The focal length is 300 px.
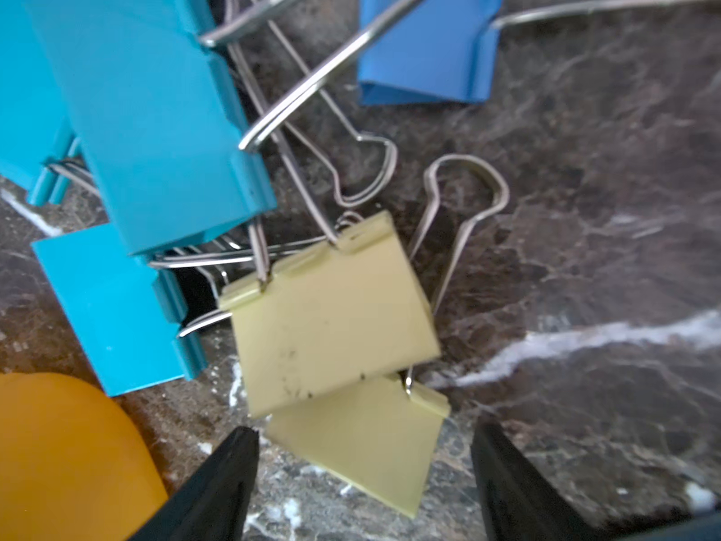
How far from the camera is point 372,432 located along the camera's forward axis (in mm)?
92

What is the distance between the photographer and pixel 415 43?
60 millimetres

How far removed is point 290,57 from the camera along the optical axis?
3.26 inches

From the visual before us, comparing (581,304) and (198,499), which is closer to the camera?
(198,499)

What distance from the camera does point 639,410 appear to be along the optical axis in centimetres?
9.1

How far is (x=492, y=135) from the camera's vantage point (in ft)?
0.26

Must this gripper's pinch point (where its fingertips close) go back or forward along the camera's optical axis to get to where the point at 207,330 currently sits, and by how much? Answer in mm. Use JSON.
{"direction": "forward", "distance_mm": 21}

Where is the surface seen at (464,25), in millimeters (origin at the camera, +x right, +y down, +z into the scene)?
(22, -48, 64)

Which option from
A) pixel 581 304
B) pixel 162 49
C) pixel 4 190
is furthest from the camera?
pixel 4 190

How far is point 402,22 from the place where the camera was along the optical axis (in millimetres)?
58

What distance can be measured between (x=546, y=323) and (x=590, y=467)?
2.03 inches

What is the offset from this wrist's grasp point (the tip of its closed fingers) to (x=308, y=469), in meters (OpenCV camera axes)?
(-0.022, 0.027, 0.031)

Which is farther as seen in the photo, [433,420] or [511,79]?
[433,420]

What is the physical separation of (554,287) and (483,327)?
0.072 ft

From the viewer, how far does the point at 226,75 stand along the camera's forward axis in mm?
68

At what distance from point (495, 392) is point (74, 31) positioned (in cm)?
13.7

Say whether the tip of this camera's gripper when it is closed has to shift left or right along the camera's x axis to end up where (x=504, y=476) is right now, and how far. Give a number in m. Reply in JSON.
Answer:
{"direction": "right", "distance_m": 0.035}

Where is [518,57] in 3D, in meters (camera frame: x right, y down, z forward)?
(0.038, -0.047, 0.072)

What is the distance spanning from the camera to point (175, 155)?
6.7cm

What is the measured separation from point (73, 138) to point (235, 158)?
60 mm

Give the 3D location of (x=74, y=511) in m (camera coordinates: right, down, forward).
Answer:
(-0.099, 0.078, 0.104)

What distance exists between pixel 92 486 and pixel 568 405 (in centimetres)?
16.9

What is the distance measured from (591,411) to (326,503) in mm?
107

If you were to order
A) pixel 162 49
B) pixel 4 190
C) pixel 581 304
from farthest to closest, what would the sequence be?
1. pixel 4 190
2. pixel 581 304
3. pixel 162 49

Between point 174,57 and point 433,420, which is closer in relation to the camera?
point 174,57

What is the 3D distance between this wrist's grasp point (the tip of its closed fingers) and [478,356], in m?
0.04

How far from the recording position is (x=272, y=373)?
7.7cm
